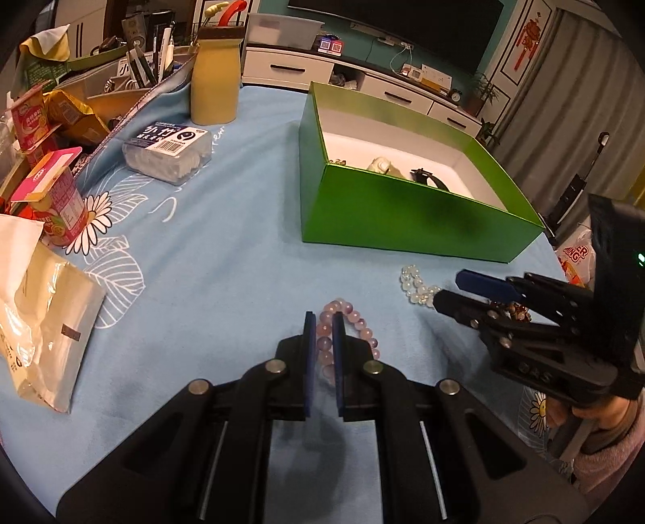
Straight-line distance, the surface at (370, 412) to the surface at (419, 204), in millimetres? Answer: ~143 mm.
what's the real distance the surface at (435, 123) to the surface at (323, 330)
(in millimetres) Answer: ~338 mm.
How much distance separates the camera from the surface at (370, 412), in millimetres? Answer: ~65 mm.
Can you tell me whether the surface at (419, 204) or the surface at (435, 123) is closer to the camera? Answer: The surface at (419, 204).
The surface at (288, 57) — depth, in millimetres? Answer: ~1220 mm.
